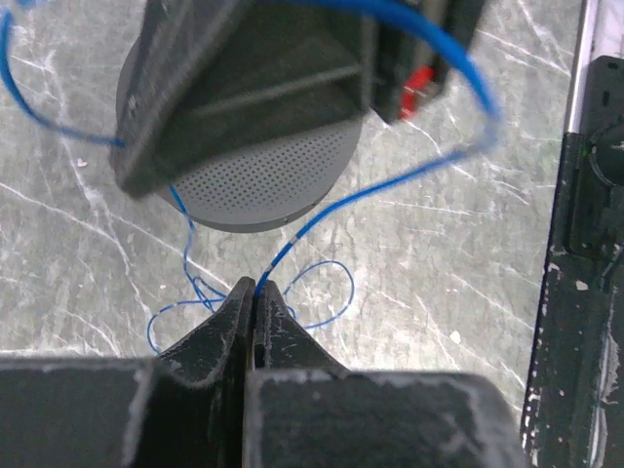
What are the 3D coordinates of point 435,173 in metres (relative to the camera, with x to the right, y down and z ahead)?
(0.118, -0.059, 0.417)

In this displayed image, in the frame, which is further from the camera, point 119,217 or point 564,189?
point 564,189

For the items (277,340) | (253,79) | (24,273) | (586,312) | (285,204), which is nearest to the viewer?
(277,340)

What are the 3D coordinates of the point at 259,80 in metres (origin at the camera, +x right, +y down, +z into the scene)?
(-0.014, -0.041, 0.112)

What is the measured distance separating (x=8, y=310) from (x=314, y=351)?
0.40 meters

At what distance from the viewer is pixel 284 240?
0.39 meters

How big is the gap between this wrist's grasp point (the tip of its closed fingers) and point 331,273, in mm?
250

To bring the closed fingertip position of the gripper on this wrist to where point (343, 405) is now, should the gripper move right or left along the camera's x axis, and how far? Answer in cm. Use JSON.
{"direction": "right", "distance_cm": 2.1}

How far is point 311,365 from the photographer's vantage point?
78 mm

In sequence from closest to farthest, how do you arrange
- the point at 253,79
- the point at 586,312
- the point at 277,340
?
the point at 277,340 < the point at 253,79 < the point at 586,312

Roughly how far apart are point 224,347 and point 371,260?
12.78 inches

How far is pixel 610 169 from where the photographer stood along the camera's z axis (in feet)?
1.32

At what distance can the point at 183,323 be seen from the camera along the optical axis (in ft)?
1.23

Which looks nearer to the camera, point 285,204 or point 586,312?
point 285,204

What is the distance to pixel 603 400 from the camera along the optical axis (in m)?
0.41

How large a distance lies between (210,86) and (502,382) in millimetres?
397

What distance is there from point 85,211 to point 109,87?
123 mm

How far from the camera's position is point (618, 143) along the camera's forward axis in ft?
1.27

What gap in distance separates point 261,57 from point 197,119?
0.03 m

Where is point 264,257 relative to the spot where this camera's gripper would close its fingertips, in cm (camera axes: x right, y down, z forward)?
(-2.6, 0.4, 24.2)

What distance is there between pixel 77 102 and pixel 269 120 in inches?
13.63

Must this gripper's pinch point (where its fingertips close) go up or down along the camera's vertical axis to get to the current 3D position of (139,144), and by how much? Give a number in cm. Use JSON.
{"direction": "up", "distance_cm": 4.3}

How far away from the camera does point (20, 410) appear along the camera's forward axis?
0.03 metres

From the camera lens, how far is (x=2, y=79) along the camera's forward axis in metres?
0.38

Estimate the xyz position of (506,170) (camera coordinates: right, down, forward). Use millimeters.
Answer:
(188, -62, 425)

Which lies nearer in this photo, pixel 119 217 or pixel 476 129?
pixel 119 217

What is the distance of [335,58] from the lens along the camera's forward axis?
4.39 inches
